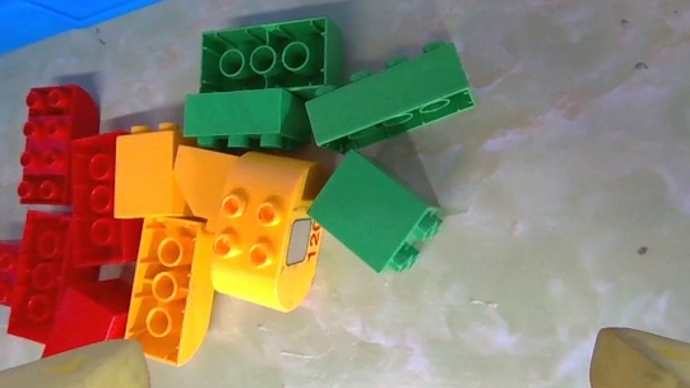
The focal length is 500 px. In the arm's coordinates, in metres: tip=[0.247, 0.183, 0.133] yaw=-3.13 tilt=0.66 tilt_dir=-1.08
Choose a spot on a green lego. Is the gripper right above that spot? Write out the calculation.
Green lego: pixel (369, 211)
Spot straight below the gripper: (464, 288)
Error right in the image ≈ -0.030 m
Error up in the image ≈ 0.031 m
Image right, in the arm's axes = (cos(yaw), sin(yaw)) = (cos(-3.13), sin(-3.13)) = (-1.000, -0.012)
Image up, in the arm's axes = (-sin(yaw), cos(yaw)) = (0.012, -1.000)
Move = error right × image right + error up × image up = -0.030 × (-1.000, -0.012) + 0.031 × (0.012, -1.000) = (0.030, -0.031) m
Target = tip + move = (0.247, 0.183) + (0.030, -0.031) = (0.277, 0.152) m
Distance to move = √(0.030² + (-0.031)²) = 0.043 m
Lined up (within 0.02 m)? 0.043 ≥ 0.02, so no
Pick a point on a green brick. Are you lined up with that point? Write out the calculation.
Green brick: pixel (267, 118)
Spot straight below the gripper: (464, 288)
Error right in the image ≈ -0.073 m
Error up in the image ≈ 0.072 m
Image right, in the arm's axes = (cos(yaw), sin(yaw)) = (cos(-3.13), sin(-3.13)) = (-1.000, -0.012)
Image up, in the arm's axes = (-sin(yaw), cos(yaw)) = (0.012, -1.000)
Move = error right × image right + error up × image up = -0.073 × (-1.000, -0.012) + 0.072 × (0.012, -1.000) = (0.074, -0.071) m
Target = tip + move = (0.247, 0.183) + (0.074, -0.071) = (0.321, 0.112) m
Distance to move = √(0.074² + (-0.071)²) = 0.103 m
Lined up (within 0.02 m)? 0.103 ≥ 0.02, so no
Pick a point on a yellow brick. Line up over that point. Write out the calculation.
Yellow brick: pixel (147, 192)
Spot straight below the gripper: (464, 288)
Error right in the image ≈ -0.134 m
Error up in the image ≈ 0.044 m
Image right, in the arm's axes = (cos(yaw), sin(yaw)) = (cos(-3.13), sin(-3.13)) = (-1.000, -0.012)
Image up, in the arm's axes = (-sin(yaw), cos(yaw)) = (0.012, -1.000)
Move = error right × image right + error up × image up = -0.134 × (-1.000, -0.012) + 0.044 × (0.012, -1.000) = (0.135, -0.042) m
Target = tip + move = (0.247, 0.183) + (0.135, -0.042) = (0.382, 0.141) m
Distance to move = √(0.135² + (-0.042)²) = 0.141 m
Already lined up (within 0.02 m)? 0.141 ≥ 0.02, so no
